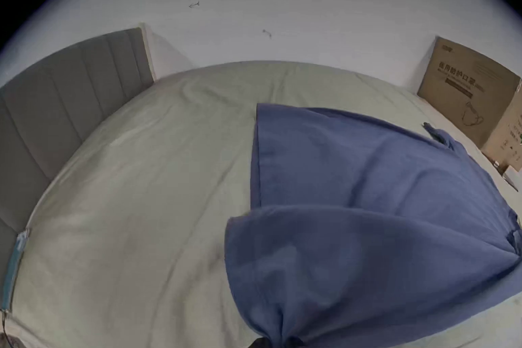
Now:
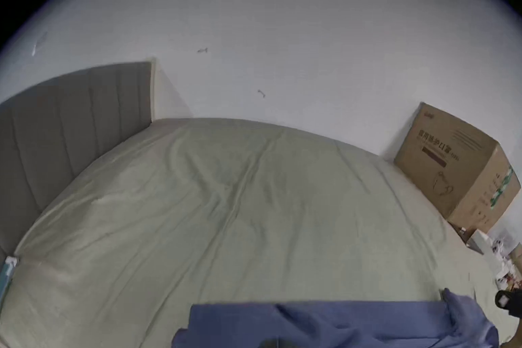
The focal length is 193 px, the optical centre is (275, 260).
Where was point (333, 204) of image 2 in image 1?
[373, 116]
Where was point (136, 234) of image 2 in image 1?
[160, 153]
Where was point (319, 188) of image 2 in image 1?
[354, 103]
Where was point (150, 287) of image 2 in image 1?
[184, 192]
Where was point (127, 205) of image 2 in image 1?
[146, 135]
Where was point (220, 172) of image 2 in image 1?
[244, 94]
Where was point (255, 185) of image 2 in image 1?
[286, 99]
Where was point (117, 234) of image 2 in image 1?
[137, 160]
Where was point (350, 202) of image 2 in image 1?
[390, 116]
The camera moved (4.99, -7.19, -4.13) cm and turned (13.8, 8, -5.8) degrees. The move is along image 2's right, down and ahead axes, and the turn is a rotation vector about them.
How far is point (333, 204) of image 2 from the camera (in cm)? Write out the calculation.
Same point in image 1: (373, 116)
Lens distortion: too large to triangulate
Depth ≈ 43.3 cm
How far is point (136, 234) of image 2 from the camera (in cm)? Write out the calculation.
Same point in image 1: (160, 153)
Lens distortion: too large to triangulate
Depth ≈ 26.0 cm
